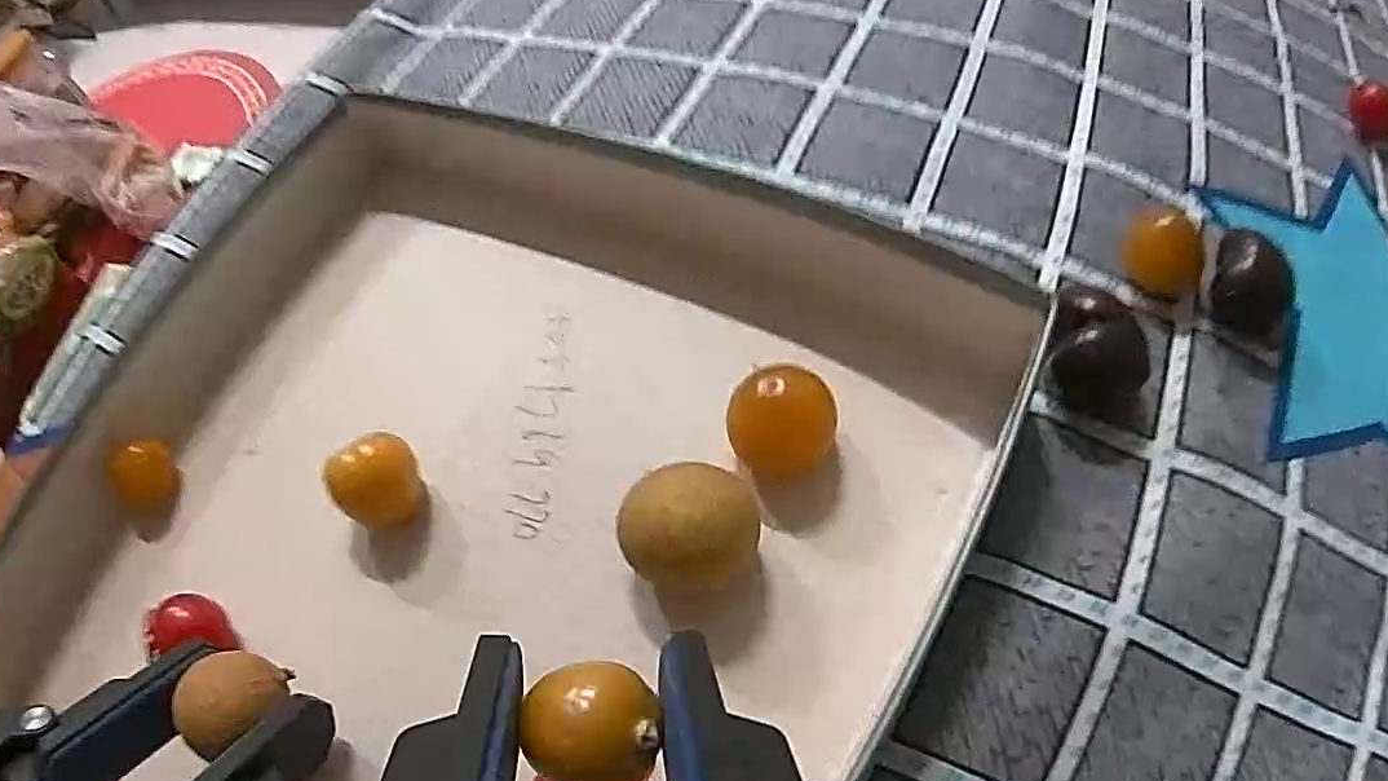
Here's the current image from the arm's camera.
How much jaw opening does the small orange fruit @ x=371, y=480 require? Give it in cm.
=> 2.1
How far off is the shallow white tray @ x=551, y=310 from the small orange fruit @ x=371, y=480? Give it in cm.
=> 6.5
